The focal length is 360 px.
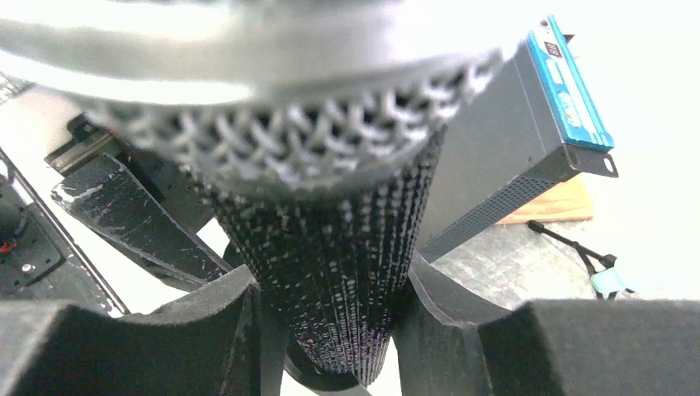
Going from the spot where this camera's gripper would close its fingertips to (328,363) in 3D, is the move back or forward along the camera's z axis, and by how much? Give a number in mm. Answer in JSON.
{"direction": "back", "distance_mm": 29}

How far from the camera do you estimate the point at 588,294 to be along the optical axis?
0.501 m

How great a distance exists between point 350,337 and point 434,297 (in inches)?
1.46

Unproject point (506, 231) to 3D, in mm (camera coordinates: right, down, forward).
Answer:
(226, 53, 538)

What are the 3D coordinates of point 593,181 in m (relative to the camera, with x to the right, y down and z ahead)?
(0.392, -0.025, 0.588)

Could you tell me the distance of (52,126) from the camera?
116 millimetres

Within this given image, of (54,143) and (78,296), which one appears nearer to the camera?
(54,143)

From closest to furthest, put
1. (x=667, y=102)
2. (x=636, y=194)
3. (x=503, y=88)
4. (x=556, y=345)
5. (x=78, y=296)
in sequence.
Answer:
(x=556, y=345), (x=503, y=88), (x=78, y=296), (x=667, y=102), (x=636, y=194)

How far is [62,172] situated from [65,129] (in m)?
0.015

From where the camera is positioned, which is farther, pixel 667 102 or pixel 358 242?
pixel 667 102

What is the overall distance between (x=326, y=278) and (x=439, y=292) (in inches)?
1.09

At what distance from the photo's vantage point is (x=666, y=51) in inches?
19.12

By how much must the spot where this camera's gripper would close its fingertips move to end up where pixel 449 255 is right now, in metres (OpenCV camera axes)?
(0.140, 0.066, 0.368)

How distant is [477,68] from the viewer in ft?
0.145

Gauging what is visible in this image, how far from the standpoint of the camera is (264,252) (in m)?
0.071

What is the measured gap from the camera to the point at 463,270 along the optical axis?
19.97 inches

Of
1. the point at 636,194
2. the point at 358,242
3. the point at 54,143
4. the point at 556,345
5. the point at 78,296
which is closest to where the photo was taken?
the point at 556,345

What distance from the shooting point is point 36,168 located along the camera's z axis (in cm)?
54.8

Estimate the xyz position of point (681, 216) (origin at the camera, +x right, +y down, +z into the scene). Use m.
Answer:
(0.521, 0.032, 0.567)

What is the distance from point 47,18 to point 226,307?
5.5 cm

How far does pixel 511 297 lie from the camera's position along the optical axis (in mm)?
492

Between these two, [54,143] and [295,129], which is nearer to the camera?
[295,129]

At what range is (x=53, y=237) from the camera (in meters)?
0.496

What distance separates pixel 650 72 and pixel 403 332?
2.033 ft

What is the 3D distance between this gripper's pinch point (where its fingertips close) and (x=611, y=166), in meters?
0.208

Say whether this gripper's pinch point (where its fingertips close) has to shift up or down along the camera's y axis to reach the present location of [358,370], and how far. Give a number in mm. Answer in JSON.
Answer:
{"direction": "down", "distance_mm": 43}
